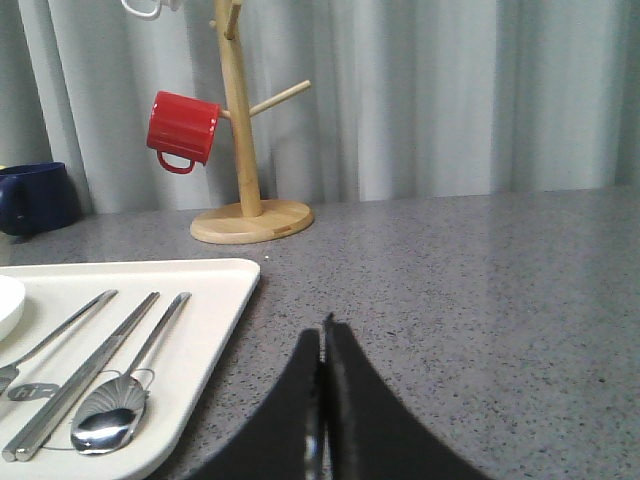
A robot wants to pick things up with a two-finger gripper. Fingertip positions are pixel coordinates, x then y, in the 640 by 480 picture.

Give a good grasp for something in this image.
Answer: [[61, 417], [164, 405]]

